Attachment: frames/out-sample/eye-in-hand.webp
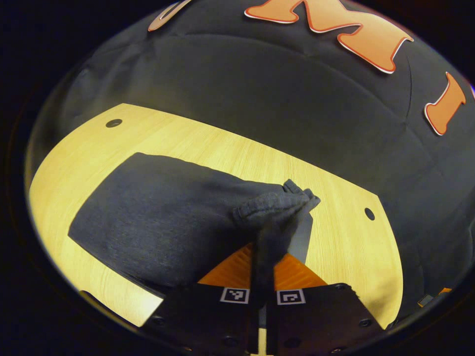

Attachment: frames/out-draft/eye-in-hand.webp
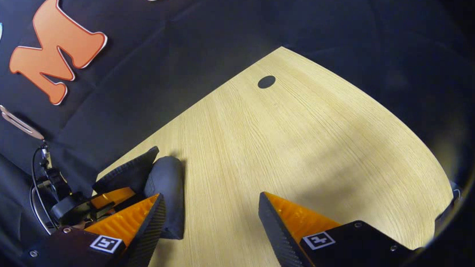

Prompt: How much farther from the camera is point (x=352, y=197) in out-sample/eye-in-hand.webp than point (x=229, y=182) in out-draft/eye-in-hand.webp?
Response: 8.4 cm

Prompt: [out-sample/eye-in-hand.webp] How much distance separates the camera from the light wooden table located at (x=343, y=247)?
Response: 27.6 cm

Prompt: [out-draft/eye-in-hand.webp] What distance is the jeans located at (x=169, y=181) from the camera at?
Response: 38.1 cm

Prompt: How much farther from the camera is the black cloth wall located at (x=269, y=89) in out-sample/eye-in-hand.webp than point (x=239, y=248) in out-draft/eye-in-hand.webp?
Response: 9.3 cm

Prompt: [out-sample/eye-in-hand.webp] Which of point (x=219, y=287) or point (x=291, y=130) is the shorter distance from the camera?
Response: point (x=219, y=287)

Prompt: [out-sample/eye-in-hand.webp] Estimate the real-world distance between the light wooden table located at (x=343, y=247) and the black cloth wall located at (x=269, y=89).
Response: 48.7 cm

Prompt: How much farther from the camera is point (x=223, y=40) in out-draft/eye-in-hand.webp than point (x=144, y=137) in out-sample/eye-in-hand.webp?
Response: 8.5 cm

